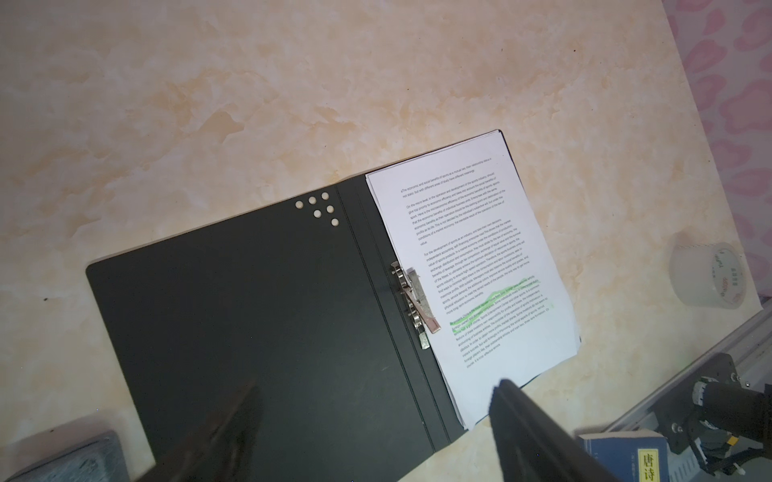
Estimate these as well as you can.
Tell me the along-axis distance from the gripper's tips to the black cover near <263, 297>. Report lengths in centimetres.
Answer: 16.0
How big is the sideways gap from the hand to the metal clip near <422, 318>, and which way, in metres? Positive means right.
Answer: 0.057
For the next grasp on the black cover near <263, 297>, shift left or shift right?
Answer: left
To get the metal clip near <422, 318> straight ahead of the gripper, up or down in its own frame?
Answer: down
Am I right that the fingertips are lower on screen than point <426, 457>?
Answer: no
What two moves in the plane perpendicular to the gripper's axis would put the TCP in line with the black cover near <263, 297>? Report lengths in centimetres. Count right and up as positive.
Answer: [-11.0, -8.2]
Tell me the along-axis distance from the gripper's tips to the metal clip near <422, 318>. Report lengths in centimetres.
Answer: 18.1
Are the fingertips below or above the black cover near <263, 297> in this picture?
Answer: below
